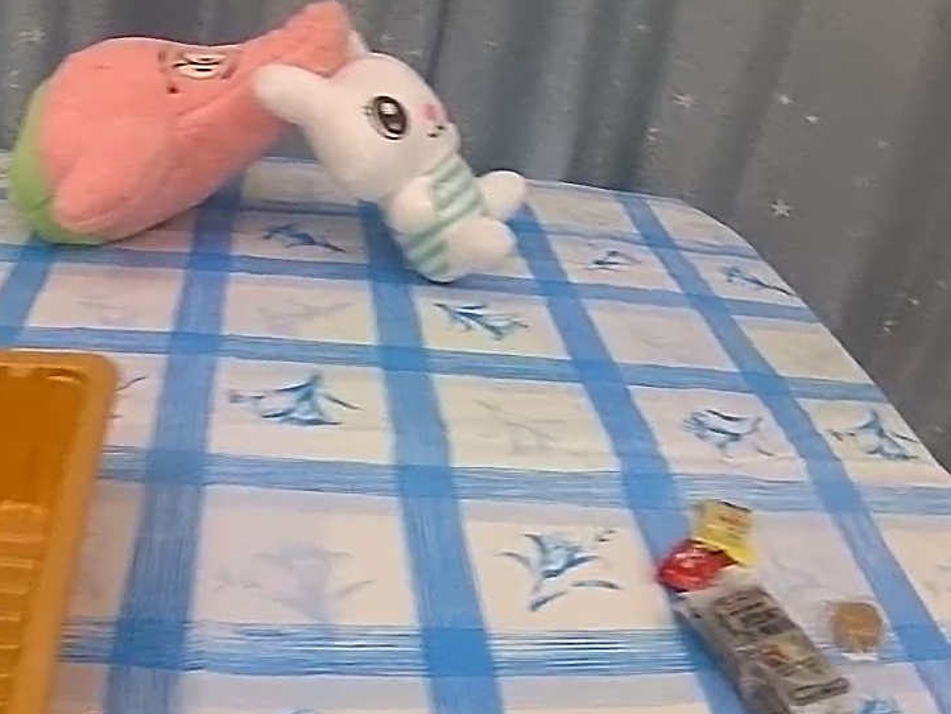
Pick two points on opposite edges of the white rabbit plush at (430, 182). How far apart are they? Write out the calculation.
True size ≈ 16.1 cm
Opposite edges: (332, 75), (503, 260)
Size in the image = √((503 - 332)² + (260 - 75)²) = 252 px
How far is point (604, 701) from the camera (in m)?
0.39
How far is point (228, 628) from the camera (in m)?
0.38
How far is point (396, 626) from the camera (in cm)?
40.0
